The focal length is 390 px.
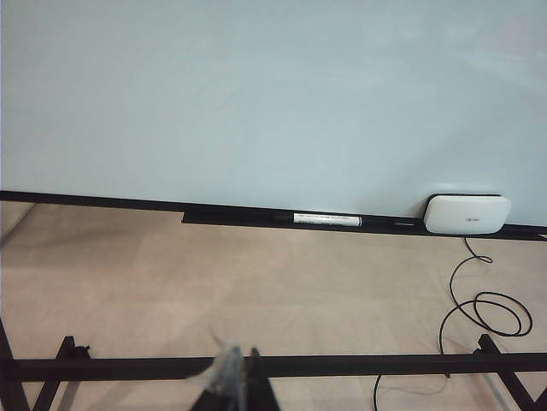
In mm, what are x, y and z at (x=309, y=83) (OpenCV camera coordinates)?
(37, -156, 494)

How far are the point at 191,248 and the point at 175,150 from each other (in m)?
1.102

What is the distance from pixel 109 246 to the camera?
153.2 centimetres

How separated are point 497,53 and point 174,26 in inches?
15.75

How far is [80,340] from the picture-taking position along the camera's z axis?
115.2cm

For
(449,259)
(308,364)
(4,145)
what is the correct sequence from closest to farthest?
(4,145), (308,364), (449,259)

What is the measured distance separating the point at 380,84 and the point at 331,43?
8.6 centimetres

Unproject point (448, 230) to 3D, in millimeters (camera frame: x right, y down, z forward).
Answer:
(261, 38, 607)

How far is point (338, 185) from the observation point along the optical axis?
0.579m

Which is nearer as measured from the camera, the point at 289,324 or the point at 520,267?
the point at 289,324

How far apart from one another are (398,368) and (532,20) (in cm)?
66.1

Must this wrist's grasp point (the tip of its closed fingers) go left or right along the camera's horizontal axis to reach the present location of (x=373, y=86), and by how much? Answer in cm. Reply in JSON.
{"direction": "right", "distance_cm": 13.0}

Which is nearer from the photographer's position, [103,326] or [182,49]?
[182,49]

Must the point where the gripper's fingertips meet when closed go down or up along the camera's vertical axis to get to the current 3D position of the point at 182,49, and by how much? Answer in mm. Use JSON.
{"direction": "up", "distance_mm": 223}

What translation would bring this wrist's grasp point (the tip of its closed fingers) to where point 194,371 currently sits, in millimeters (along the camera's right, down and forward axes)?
(-156, 276, 648)

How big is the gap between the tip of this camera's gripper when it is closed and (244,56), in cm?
43.6

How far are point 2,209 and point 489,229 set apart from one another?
183.2 centimetres

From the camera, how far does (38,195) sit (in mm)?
537

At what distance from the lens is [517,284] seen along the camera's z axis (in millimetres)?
1634

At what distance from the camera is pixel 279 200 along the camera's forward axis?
584 millimetres

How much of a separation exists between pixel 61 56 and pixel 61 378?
588 mm

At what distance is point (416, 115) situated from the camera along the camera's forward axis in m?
0.531

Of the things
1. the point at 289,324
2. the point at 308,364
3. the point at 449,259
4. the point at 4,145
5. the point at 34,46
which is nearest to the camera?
the point at 34,46

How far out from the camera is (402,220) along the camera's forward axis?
617 millimetres

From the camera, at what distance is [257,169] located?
1.816 feet

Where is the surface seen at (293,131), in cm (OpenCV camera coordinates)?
(1.7, -10.2, 52.7)
